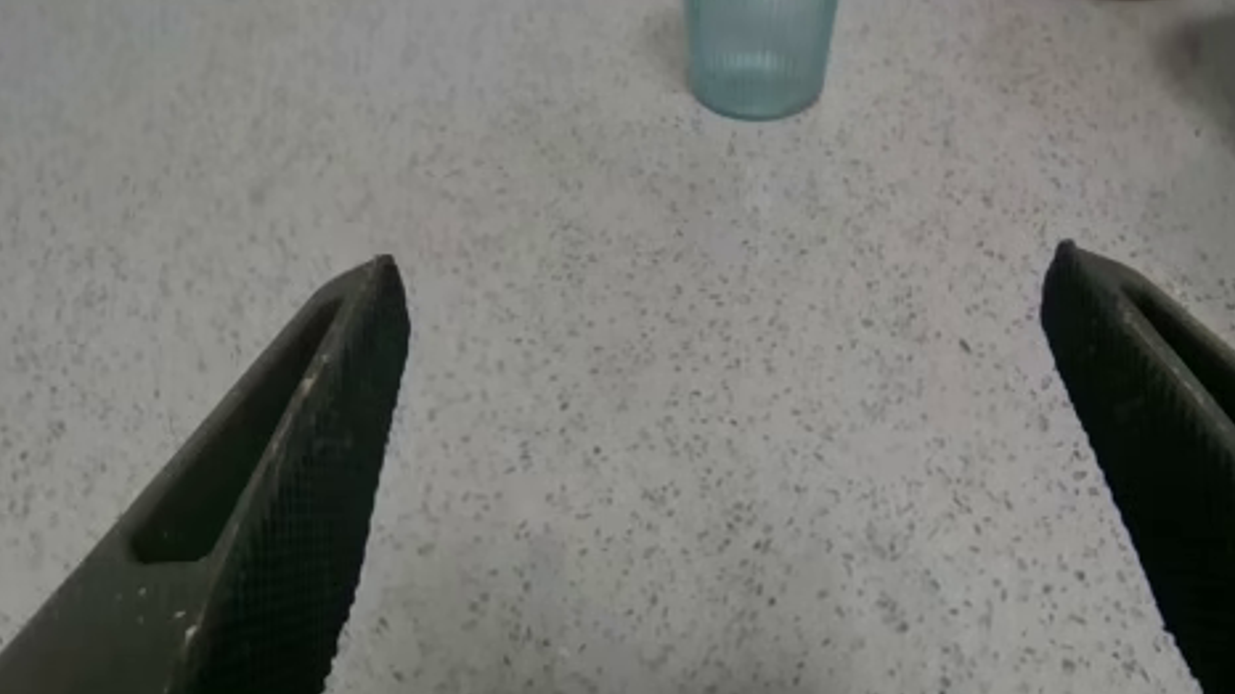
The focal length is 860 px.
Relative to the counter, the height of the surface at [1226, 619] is 171 mm.
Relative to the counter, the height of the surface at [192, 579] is 189 mm.
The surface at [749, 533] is 0 mm above the counter.
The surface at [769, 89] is 19 mm above the counter.
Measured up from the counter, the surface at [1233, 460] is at 183 mm.
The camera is 254 mm above the counter.
